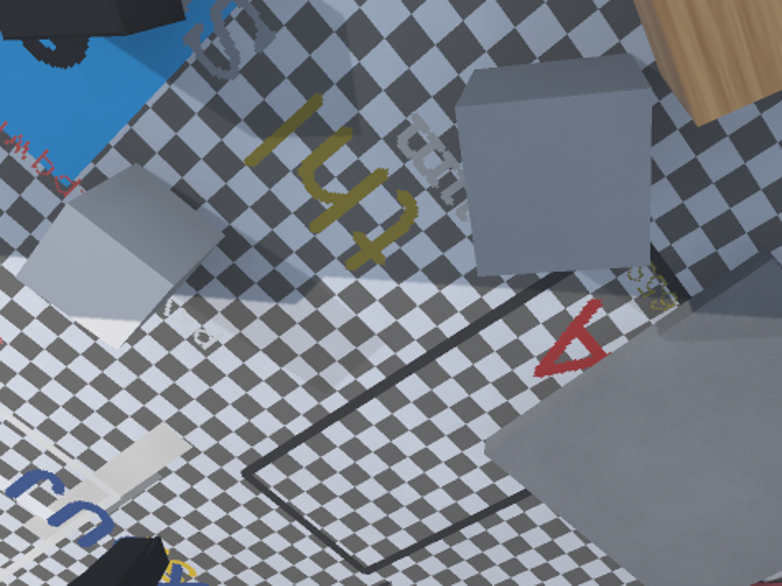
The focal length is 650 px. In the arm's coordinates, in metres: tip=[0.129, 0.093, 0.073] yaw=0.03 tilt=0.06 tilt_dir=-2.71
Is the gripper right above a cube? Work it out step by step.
Cube: at (558, 165)
Spot straight below the gripper: (563, 225)
Gap right in the image ≈ -0.003 m
Gap up in the image ≈ 0.029 m
Image right, in the arm's axes = (cos(yaw), sin(yaw)) = (cos(0.03), sin(0.03)) = (1.000, 0.030)
Image up, in the arm's axes = (-sin(yaw), cos(yaw)) = (-0.030, 1.000)
Move = gap right · image right + gap up · image up = -0.003 · (1.000, 0.030) + 0.029 · (-0.030, 1.000) = (-0.004, 0.029) m
Target = tip + move = (0.129, 0.093) + (-0.004, 0.029) = (0.125, 0.122) m
Distance to move = √((-0.004)² + 0.029²) = 0.029 m
Lined up (within 0.02 m)? 0.029 ≥ 0.02, so no
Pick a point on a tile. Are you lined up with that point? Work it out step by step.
Tile: at (725, 441)
Spot straight below the gripper: (563, 225)
Gap right in the image ≈ 0.053 m
Gap up in the image ≈ -0.067 m
Image right, in the arm's axes = (cos(yaw), sin(yaw)) = (cos(0.03), sin(0.03)) = (1.000, 0.030)
Image up, in the arm's axes = (-sin(yaw), cos(yaw)) = (-0.030, 1.000)
Move = gap right · image right + gap up · image up = 0.053 · (1.000, 0.030) + (-0.067) · (-0.030, 1.000) = (0.055, -0.065) m
Target = tip + move = (0.129, 0.093) + (0.055, -0.065) = (0.184, 0.028) m
Distance to move = √(0.055² + (-0.065)²) = 0.085 m
Lined up (within 0.02 m)? 0.085 ≥ 0.02, so no
